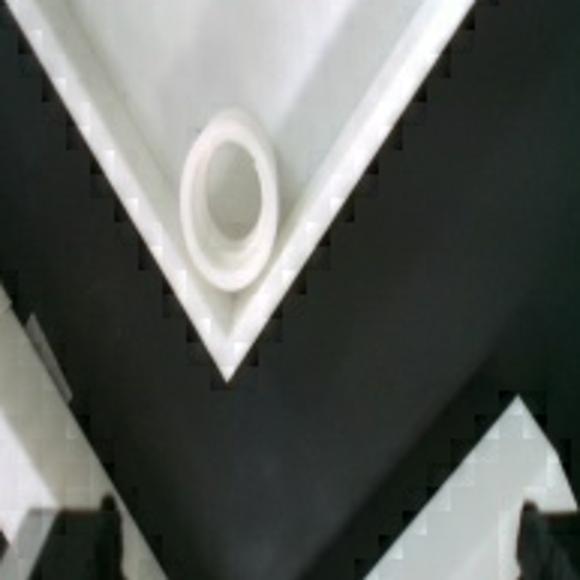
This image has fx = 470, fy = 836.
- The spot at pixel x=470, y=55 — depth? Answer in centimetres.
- 18.4 cm.
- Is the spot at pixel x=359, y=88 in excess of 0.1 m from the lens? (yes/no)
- Yes.
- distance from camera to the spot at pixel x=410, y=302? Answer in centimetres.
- 19.9 cm.
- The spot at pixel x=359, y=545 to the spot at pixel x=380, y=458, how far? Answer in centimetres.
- 2.6 cm.
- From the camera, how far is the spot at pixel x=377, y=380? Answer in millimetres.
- 205 mm.
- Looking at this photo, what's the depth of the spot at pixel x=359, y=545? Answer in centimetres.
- 21.7 cm.
